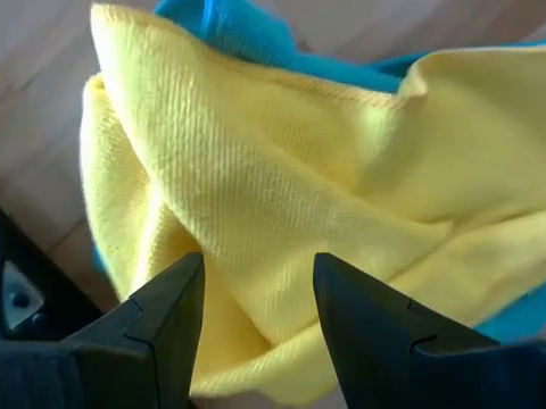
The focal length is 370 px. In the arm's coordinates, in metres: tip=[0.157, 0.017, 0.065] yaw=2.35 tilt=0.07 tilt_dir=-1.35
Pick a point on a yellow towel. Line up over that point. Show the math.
Yellow towel: pixel (258, 165)
Going straight down, the gripper lands at: (262, 236)
Error right in the picture ≈ -0.002 m
Error up in the picture ≈ 0.028 m
Picture right, in the arm's axes = (cos(yaw), sin(yaw)) = (cos(2.35), sin(2.35)) = (-0.703, 0.711)
Picture up, in the arm's axes = (-sin(yaw), cos(yaw)) = (-0.711, -0.703)
Move = error right × picture right + error up × picture up = -0.002 × (-0.703, 0.711) + 0.028 × (-0.711, -0.703) = (-0.019, -0.021) m
Goal = tip + move = (0.157, 0.017) + (-0.019, -0.021) = (0.138, -0.004) m
Length of the move = √((-0.019)² + (-0.021)²) = 0.028 m
Lined up already (within 0.02 m)? 0.028 ≥ 0.02, so no
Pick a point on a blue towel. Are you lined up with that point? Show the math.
Blue towel: pixel (229, 23)
Going straight down, the gripper lands at: (262, 236)
Error right in the picture ≈ -0.013 m
Error up in the picture ≈ 0.073 m
Picture right, in the arm's axes = (cos(yaw), sin(yaw)) = (cos(2.35), sin(2.35)) = (-0.703, 0.711)
Picture up, in the arm's axes = (-sin(yaw), cos(yaw)) = (-0.711, -0.703)
Move = error right × picture right + error up × picture up = -0.013 × (-0.703, 0.711) + 0.073 × (-0.711, -0.703) = (-0.043, -0.061) m
Goal = tip + move = (0.157, 0.017) + (-0.043, -0.061) = (0.114, -0.044) m
Length of the move = √((-0.043)² + (-0.061)²) = 0.075 m
Lined up (within 0.02 m)? 0.075 ≥ 0.02, so no
